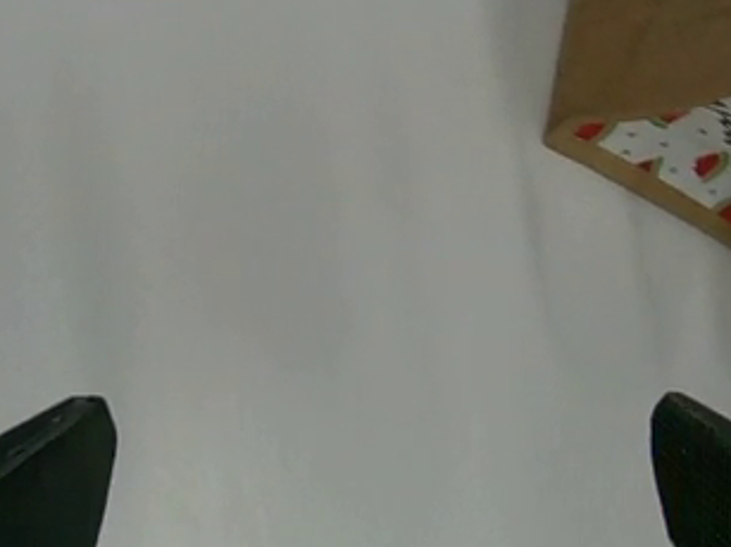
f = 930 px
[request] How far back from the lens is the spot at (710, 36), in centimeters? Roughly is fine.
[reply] 46 cm
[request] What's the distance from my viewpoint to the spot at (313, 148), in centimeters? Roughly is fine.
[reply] 44 cm
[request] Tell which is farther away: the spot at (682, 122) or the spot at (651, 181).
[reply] the spot at (651, 181)
